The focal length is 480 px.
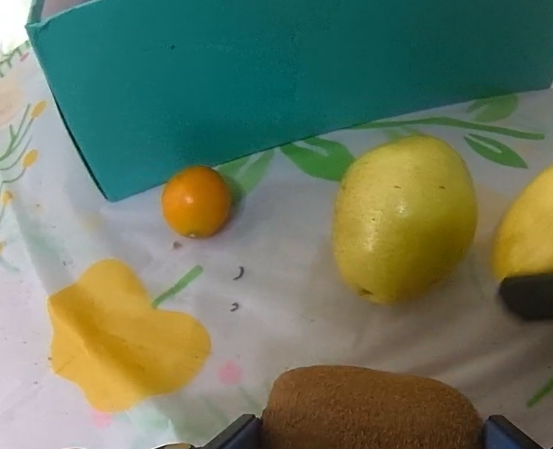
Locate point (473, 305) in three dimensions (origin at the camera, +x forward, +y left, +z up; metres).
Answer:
(0.188, -0.082, -0.033)

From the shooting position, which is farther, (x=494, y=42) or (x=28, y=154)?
(x=28, y=154)

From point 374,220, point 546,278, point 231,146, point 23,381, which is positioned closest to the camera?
point 546,278

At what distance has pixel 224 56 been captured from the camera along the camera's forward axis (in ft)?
0.64

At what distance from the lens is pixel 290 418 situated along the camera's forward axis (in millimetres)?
131

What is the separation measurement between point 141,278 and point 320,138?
115mm

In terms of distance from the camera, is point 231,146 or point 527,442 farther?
point 231,146

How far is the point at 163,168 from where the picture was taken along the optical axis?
0.23 meters

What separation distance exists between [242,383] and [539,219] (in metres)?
0.12

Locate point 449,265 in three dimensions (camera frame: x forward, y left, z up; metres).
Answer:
(0.160, -0.060, -0.013)

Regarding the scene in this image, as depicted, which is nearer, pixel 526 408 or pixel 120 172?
pixel 526 408

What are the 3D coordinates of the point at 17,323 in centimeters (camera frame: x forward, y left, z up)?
(20.5, 12.7, -4.1)

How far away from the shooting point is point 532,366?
16.8 cm

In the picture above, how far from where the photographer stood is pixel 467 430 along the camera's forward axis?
119mm

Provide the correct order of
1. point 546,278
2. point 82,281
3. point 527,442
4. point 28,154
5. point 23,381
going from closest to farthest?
point 527,442
point 546,278
point 23,381
point 82,281
point 28,154

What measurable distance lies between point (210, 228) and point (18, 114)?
0.20 meters

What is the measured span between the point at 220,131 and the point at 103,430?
14.2 centimetres

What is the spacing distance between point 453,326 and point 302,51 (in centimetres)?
13.5

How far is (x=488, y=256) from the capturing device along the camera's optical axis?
20.1cm

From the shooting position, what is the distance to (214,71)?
20.0 cm

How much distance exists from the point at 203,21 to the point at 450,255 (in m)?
0.13

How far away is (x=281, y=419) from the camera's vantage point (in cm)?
13.2

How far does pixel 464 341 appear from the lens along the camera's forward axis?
0.18m
